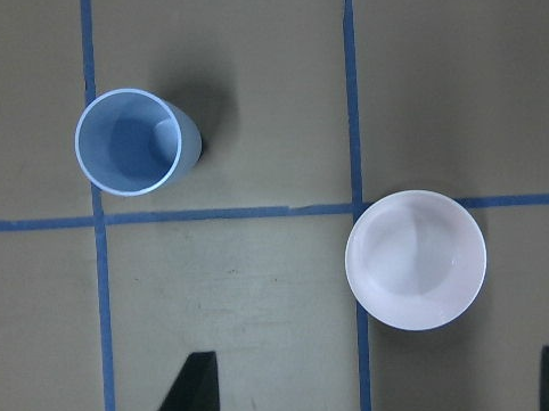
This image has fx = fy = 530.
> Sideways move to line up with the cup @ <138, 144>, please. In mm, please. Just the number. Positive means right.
-188
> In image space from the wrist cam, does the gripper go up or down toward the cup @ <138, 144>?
up
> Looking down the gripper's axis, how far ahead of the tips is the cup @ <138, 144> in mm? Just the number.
313
